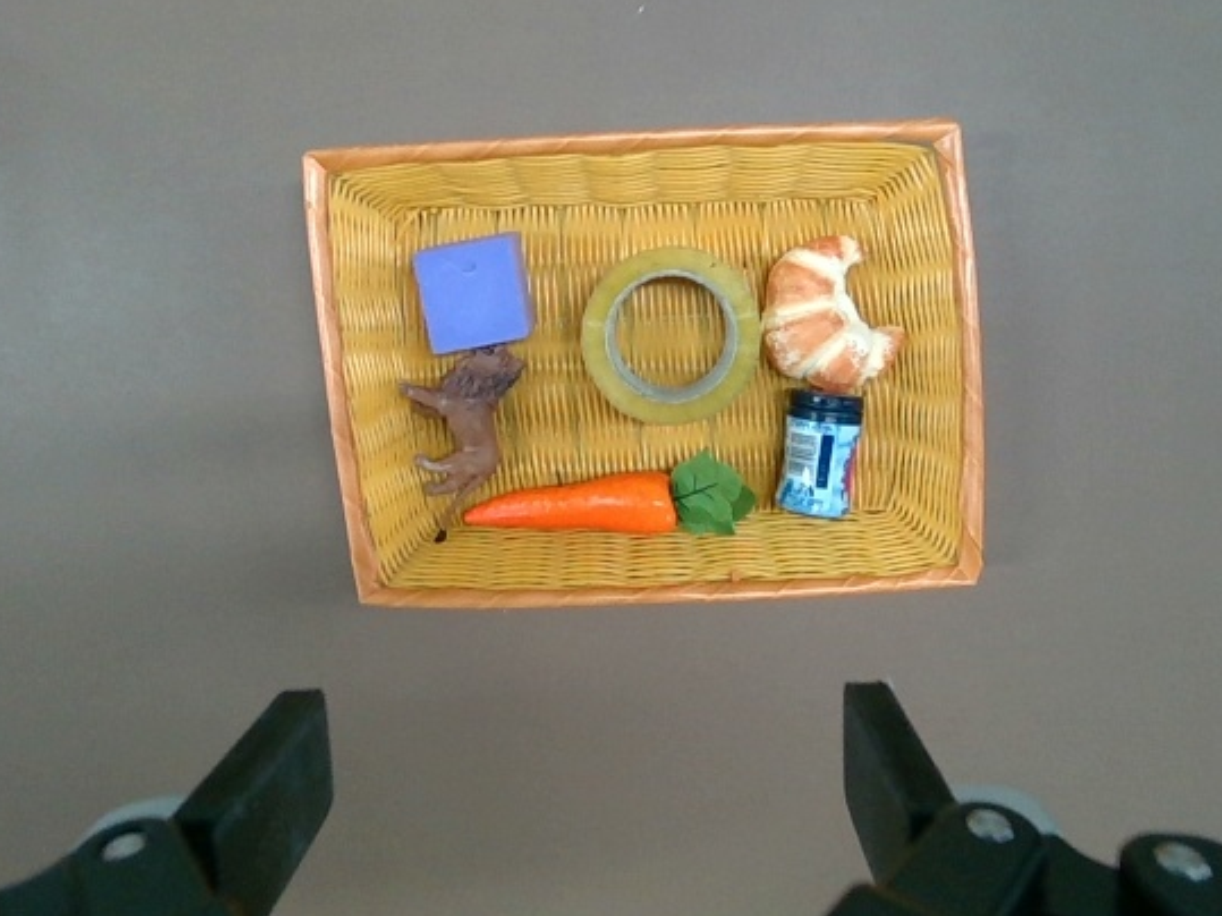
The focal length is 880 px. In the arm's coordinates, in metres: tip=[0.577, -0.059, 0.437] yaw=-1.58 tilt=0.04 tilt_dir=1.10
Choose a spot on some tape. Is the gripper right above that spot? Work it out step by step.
Tape: at (658, 404)
Where the gripper would land: (646, 410)
Error right in the picture ≈ 0.007 m
Error up in the picture ≈ 0.004 m
Picture right, in the arm's axes = (cos(yaw), sin(yaw)) = (cos(-1.58), sin(-1.58)) = (-0.009, -1.000)
Picture up, in the arm's axes = (-sin(yaw), cos(yaw)) = (1.000, -0.009)
Move = error right × picture right + error up × picture up = 0.007 × (-0.009, -1.000) + 0.004 × (1.000, -0.009) = (0.004, -0.007) m
Goal = tip + move = (0.577, -0.059) + (0.004, -0.007) = (0.581, -0.066) m
Distance to move = √(0.004² + (-0.007)²) = 0.008 m
Lined up (within 0.02 m)? 0.008 < 0.02, so yes
